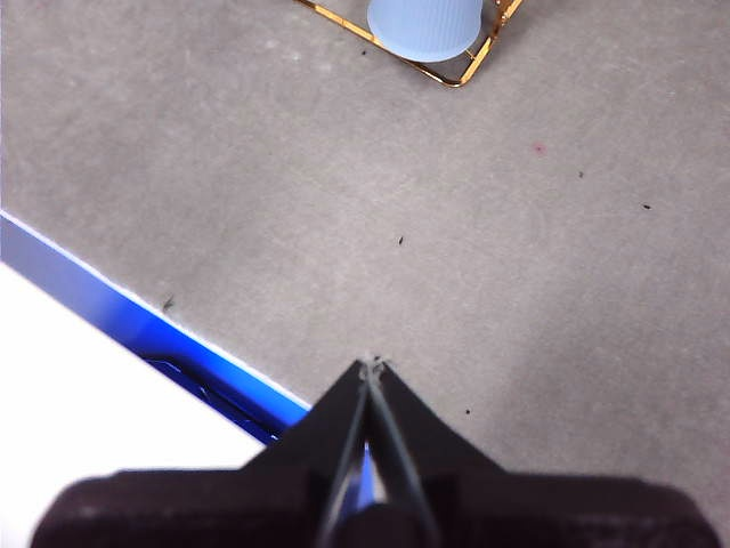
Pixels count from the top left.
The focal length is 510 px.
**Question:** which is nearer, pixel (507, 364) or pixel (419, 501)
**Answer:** pixel (419, 501)

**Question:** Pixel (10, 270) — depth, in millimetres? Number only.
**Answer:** 342

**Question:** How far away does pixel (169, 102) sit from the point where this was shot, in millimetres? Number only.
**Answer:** 388

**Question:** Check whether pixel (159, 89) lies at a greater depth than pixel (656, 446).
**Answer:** Yes

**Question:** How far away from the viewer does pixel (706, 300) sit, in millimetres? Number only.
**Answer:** 362

